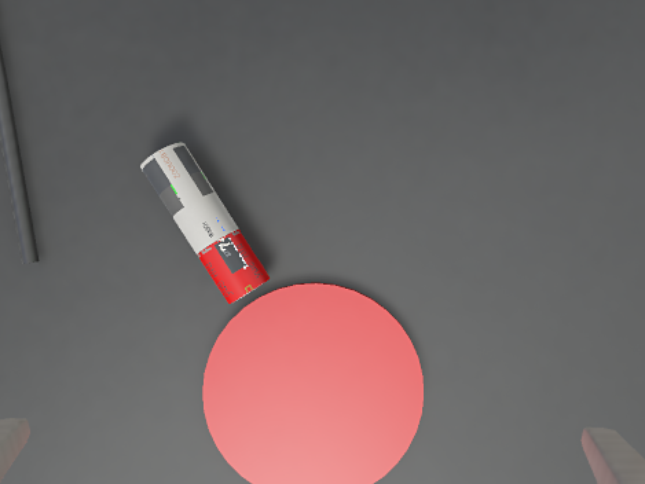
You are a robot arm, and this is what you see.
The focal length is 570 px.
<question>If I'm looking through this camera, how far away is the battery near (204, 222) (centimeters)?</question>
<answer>24.3 centimeters</answer>
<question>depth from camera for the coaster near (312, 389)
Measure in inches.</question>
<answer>10.3 inches</answer>
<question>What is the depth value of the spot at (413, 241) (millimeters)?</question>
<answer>260 millimeters</answer>
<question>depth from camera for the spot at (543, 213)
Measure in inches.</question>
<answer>10.1 inches</answer>
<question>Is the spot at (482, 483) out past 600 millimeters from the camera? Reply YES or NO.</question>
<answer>NO</answer>
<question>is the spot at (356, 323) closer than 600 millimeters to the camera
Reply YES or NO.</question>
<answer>YES</answer>
